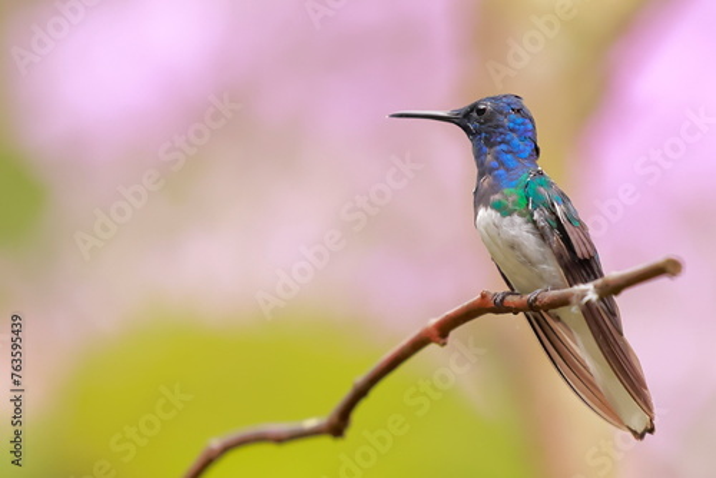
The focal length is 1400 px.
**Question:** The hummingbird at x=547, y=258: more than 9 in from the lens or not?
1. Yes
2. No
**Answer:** 1. Yes

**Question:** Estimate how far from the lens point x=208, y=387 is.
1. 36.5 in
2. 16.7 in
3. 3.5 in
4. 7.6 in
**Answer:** 2. 16.7 in

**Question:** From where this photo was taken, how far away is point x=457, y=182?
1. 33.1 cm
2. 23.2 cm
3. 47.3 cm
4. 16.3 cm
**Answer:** 3. 47.3 cm

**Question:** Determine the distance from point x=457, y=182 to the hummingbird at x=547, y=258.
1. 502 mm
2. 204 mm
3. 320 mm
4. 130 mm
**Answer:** 4. 130 mm

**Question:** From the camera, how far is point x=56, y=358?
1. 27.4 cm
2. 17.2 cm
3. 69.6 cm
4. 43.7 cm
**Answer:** 4. 43.7 cm

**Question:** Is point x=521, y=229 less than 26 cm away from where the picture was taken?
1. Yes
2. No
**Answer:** 2. No

